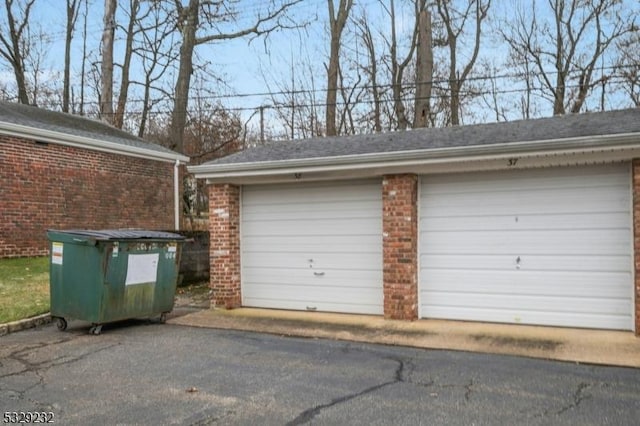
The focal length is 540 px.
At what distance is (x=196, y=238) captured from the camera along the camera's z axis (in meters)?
11.5

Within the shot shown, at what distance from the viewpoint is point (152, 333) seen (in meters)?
7.28

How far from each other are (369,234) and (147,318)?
3665mm

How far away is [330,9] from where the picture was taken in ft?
71.3

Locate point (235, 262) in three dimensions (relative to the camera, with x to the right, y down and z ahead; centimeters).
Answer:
(-142, 83, 905)

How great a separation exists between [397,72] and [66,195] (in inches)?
586

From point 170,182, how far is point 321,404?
13295 millimetres

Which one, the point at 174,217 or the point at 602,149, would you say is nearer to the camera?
the point at 602,149

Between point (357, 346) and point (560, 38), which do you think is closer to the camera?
point (357, 346)

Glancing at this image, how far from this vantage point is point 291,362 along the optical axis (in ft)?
18.9

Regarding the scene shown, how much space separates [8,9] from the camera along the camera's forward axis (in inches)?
994

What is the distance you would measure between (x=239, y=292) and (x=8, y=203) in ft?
20.7

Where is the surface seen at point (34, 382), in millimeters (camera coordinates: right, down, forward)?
(-2698, 1602, 5086)

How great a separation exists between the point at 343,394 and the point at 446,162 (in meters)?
3.71

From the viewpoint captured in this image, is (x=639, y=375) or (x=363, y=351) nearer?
(x=639, y=375)

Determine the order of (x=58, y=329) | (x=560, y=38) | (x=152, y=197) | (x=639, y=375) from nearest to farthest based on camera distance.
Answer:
(x=639, y=375) → (x=58, y=329) → (x=152, y=197) → (x=560, y=38)

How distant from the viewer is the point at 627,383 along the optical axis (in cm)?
489

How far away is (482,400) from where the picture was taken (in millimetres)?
4484

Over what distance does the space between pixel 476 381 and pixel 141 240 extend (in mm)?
4961

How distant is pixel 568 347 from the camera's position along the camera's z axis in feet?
20.1

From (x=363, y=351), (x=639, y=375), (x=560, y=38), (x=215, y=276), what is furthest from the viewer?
(x=560, y=38)

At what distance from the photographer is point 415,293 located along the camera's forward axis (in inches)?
308

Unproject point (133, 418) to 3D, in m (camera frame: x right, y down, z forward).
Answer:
(-1.44, 1.59, 4.16)
